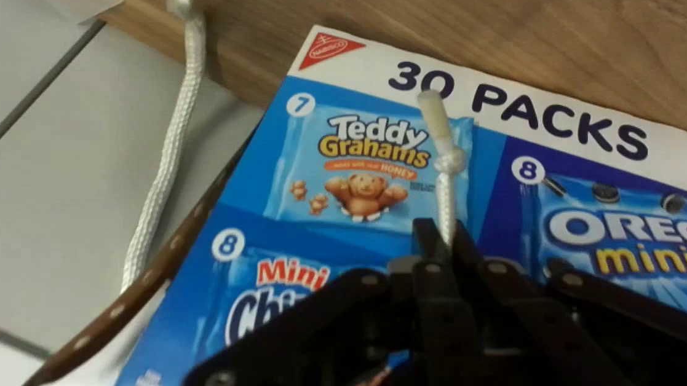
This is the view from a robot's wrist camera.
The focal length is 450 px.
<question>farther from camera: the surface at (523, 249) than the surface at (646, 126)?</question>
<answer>no</answer>
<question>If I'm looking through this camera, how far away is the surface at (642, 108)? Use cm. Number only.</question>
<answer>22</answer>
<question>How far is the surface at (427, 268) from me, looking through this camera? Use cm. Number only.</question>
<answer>13</answer>
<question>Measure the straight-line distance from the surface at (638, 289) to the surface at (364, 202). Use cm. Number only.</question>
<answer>11</answer>
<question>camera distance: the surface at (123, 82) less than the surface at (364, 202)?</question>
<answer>no</answer>
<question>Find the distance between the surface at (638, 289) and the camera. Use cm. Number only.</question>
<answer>18</answer>
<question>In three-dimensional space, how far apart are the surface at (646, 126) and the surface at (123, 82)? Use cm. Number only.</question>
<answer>37</answer>
